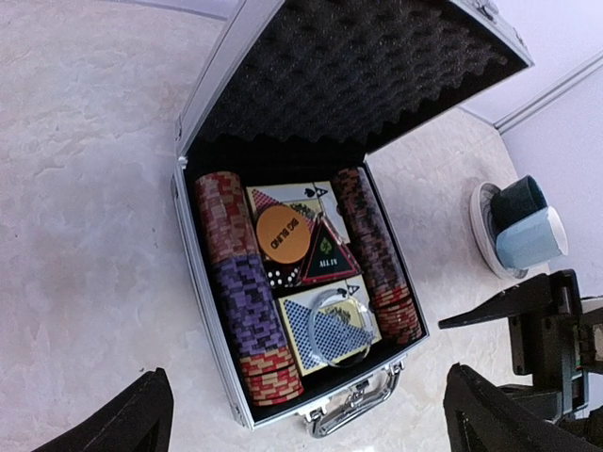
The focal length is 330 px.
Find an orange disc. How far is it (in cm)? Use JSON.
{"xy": [284, 231], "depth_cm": 27.1}
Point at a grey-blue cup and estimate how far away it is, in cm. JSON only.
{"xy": [530, 242], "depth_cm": 42.0}
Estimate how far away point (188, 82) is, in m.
0.319
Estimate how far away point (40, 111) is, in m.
0.225
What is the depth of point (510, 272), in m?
0.462
